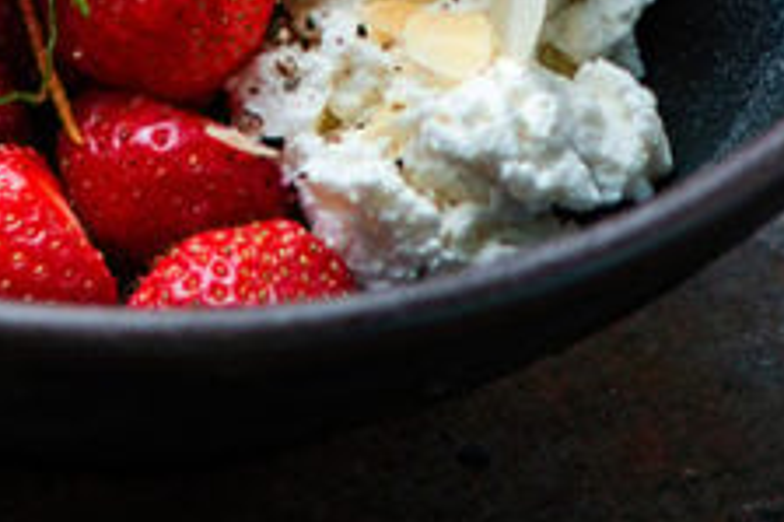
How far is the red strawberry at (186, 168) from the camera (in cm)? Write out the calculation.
Edge pixels: (59, 175), (282, 175)
True size ≈ 2.3 cm
Size in the image = 282 − 59 = 223 px
Focal length ≈ 4160 px
Depth = focal length × true size / size in the image = 4160 × 2.3 / 223 = 42.9 cm
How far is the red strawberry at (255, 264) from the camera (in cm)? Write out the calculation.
Edge pixels: (127, 300), (353, 277)
True size ≈ 2.3 cm
Size in the image = √((353 − 127)² + (300 − 277)²) = 227 px
Depth = focal length × true size / size in the image = 4160 × 2.3 / 227 = 42.1 cm
